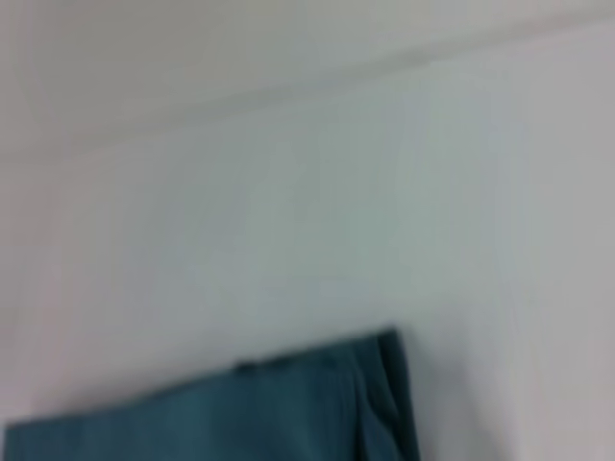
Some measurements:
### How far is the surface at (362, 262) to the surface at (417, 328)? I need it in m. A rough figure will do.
0.05m.

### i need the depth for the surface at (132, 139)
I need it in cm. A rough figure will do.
44cm.

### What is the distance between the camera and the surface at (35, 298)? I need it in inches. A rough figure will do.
17in.

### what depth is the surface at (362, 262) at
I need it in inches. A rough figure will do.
12in.

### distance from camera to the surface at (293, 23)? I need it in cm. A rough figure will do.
40cm.

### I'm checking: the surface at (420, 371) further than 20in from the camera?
No.

